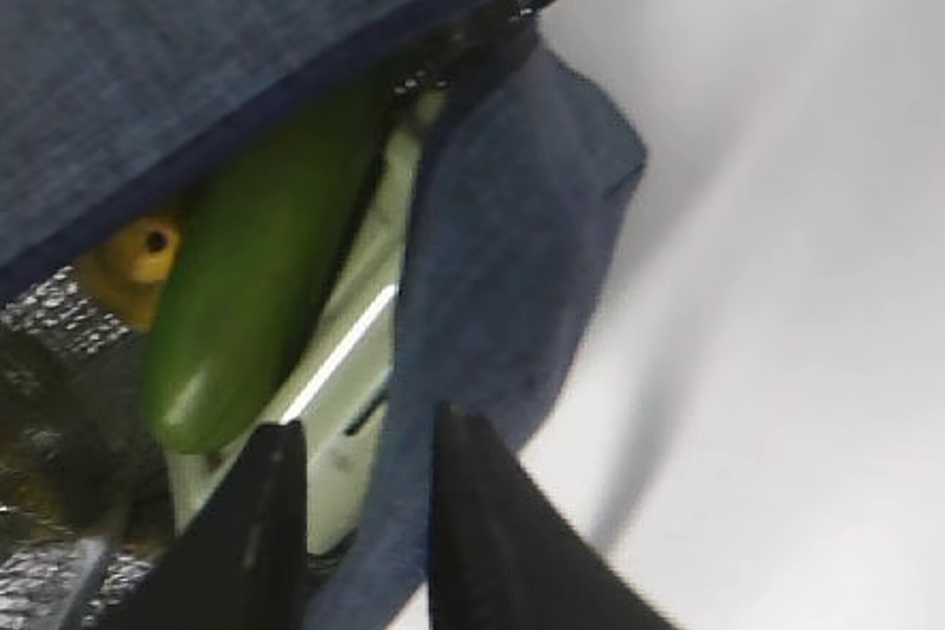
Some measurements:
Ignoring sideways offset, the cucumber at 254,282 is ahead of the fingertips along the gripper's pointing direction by 13.4 centimetres.
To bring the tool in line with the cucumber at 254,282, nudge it left.
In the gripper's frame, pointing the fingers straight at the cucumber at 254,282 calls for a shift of 2.5 centimetres to the left and 3.5 centimetres down.
